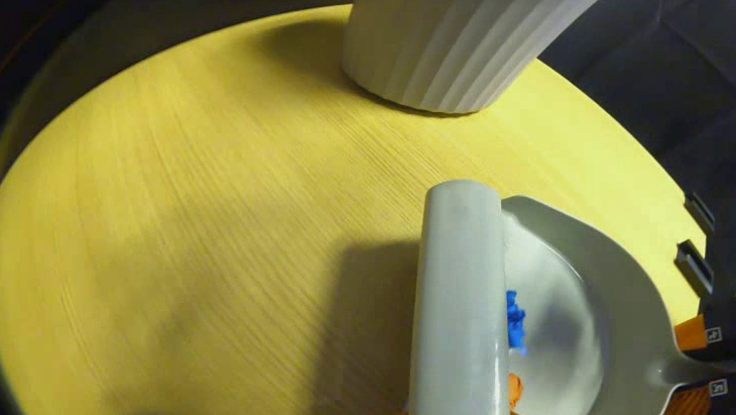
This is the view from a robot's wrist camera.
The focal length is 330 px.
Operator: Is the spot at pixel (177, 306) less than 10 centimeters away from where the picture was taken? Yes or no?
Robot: no
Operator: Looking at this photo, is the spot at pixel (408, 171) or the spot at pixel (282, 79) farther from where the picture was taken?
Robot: Probably the spot at pixel (282, 79).
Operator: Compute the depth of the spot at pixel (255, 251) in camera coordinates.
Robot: About 18.4 centimeters from the camera.
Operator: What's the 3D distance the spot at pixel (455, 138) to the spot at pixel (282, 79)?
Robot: Somewhere around 17.7 centimeters.
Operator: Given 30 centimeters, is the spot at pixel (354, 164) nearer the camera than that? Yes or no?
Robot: yes
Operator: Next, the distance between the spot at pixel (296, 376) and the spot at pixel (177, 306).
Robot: Looks like 8.5 centimeters.
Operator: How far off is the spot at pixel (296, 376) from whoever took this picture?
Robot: 14.7 centimeters.
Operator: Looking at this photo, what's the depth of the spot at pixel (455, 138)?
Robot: 25.5 centimeters from the camera.
